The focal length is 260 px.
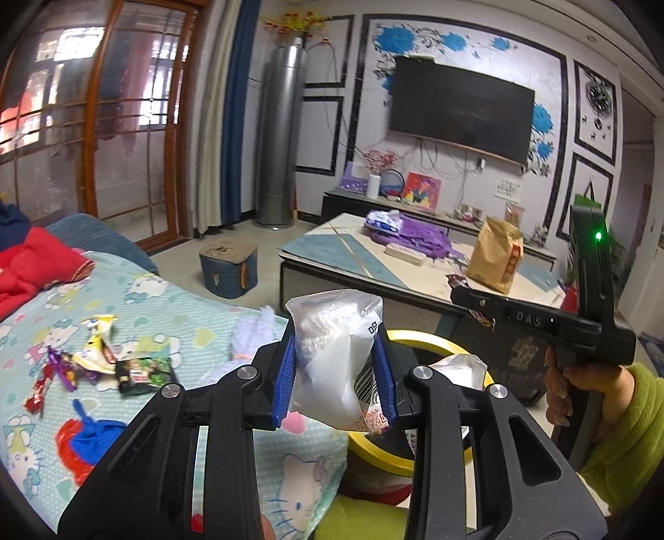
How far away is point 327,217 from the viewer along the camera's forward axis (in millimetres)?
2108

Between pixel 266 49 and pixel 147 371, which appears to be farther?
pixel 266 49

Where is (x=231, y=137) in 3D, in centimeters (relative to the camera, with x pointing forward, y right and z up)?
(181.6, -82.8, 105.3)

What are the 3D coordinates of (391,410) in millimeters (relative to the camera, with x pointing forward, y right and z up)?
(66, 18, -44)

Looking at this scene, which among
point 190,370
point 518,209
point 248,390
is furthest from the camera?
point 518,209

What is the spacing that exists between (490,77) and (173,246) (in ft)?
9.899

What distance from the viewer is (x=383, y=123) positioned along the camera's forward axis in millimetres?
2027

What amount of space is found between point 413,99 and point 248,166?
5.485 feet

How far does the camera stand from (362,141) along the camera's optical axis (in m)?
2.162

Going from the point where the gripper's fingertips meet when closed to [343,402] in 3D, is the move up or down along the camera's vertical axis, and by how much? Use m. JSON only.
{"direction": "down", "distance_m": 0.023}

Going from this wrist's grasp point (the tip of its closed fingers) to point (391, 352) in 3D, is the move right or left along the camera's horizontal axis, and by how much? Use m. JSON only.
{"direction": "right", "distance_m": 0.023}

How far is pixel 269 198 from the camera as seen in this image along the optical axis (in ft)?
7.651

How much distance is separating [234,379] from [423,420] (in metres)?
0.059

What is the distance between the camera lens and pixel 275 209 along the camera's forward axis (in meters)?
2.386

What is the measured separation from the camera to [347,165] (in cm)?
229.0

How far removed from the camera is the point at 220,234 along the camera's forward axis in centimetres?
215.9

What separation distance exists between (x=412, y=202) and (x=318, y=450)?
210.5 cm

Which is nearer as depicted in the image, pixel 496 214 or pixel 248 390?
pixel 248 390

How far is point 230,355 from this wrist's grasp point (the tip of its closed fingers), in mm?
207

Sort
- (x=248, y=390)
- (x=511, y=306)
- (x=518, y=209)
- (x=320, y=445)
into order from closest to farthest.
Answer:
(x=248, y=390) → (x=511, y=306) → (x=320, y=445) → (x=518, y=209)

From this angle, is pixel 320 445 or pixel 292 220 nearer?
pixel 320 445

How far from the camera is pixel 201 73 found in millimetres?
1410

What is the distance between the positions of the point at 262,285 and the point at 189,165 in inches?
47.73

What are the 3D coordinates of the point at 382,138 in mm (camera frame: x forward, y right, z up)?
(2082, 459, 1132)

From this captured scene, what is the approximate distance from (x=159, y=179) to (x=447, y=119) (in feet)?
7.947

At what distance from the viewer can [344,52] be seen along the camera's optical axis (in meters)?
1.864

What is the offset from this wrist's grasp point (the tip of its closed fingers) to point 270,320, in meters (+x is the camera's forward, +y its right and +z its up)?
(0.160, -0.071, -0.031)
